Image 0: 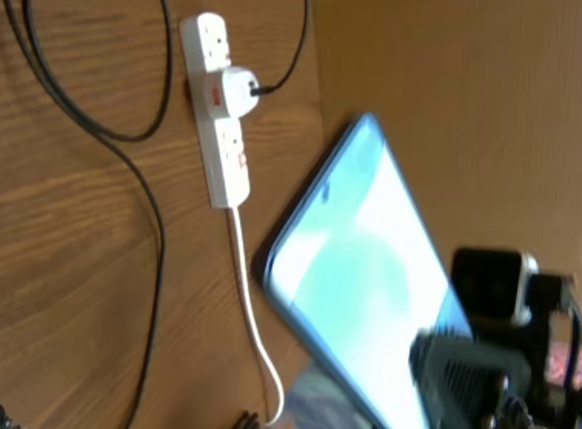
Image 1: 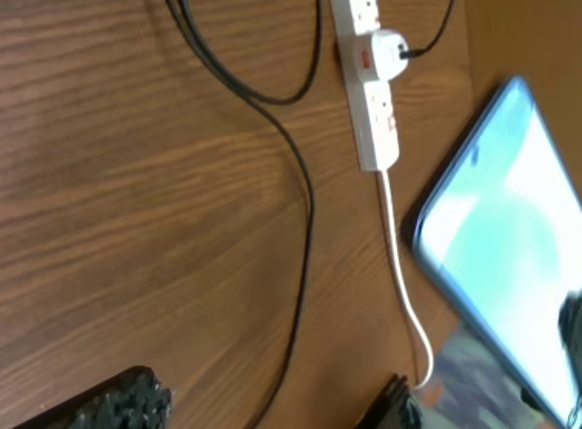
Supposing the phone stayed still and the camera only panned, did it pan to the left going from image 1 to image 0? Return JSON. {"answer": "no"}
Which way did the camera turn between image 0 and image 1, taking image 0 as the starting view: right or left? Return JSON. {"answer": "left"}
